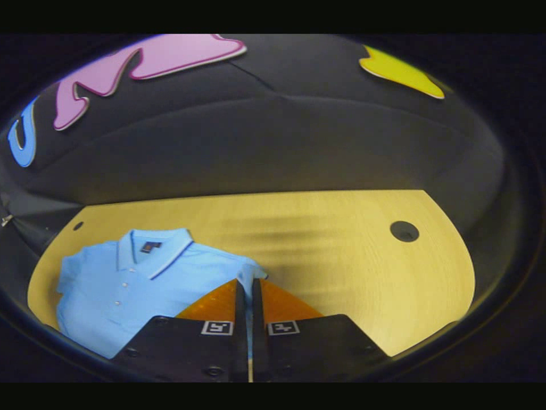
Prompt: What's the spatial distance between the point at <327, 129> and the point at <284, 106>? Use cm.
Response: 8.2 centimetres

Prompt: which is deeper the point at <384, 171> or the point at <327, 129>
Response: the point at <384, 171>

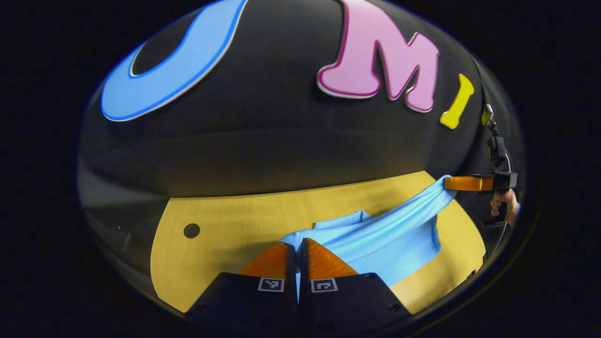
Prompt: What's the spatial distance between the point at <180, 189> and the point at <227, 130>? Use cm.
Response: 28.2 centimetres

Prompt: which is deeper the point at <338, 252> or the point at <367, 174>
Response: the point at <367, 174>

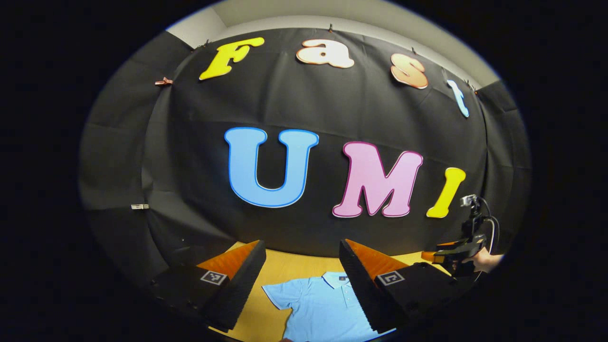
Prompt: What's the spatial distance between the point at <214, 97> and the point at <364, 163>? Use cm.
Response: 62.9 centimetres

